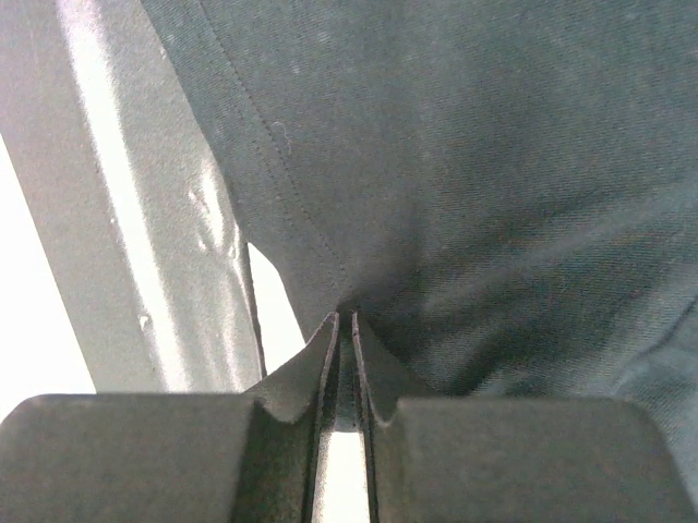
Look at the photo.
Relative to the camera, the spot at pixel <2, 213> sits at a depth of 21.3 centimeters.
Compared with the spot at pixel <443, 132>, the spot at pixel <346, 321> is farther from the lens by 3.1 centimeters.
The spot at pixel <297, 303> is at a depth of 15.9 centimeters.
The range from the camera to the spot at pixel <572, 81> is 10.5 centimeters.
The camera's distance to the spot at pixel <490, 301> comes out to 13.3 centimeters.
